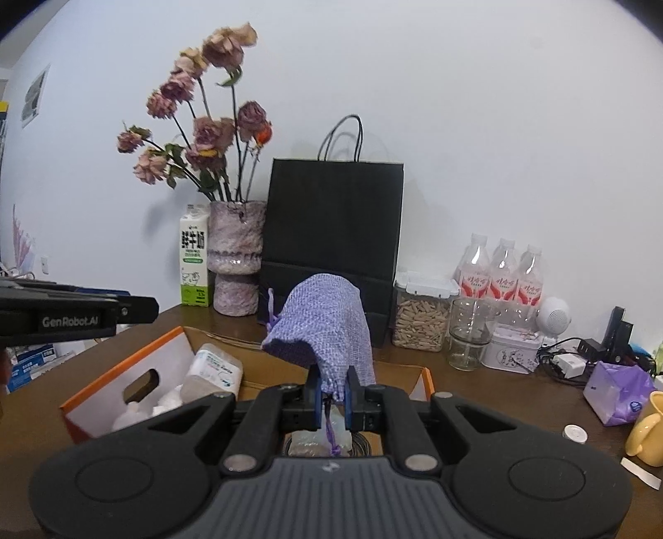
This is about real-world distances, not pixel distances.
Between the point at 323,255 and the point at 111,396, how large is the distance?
424 millimetres

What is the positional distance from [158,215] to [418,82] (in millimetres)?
777

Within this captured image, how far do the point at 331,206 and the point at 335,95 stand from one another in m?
0.28

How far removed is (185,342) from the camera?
402 mm

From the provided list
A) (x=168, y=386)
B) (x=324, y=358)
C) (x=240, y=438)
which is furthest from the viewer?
(x=168, y=386)

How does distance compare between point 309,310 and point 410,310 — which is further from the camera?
point 410,310

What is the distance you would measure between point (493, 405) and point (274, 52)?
88.1 centimetres

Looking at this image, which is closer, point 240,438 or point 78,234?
point 240,438

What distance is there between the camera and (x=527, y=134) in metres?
0.49

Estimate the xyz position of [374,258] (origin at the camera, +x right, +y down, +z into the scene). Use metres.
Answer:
(0.075, -0.073, 0.539)

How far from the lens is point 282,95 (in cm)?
60.5

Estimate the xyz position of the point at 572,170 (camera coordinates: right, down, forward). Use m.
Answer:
(0.527, -0.283, 0.480)

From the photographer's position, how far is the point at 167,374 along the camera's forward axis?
35.3 centimetres

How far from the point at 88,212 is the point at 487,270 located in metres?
1.32

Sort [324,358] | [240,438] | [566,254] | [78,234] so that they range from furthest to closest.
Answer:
[78,234] > [566,254] > [324,358] > [240,438]

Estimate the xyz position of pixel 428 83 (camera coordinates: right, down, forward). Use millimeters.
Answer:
(206, -461, 519)

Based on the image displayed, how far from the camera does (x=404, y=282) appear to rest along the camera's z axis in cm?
54.8

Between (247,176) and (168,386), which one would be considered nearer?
(168,386)

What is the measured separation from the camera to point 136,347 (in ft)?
1.54

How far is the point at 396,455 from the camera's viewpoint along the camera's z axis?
60 mm

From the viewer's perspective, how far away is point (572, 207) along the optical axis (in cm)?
50.3

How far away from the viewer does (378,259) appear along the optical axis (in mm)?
537

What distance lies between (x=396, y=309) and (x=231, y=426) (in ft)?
1.66
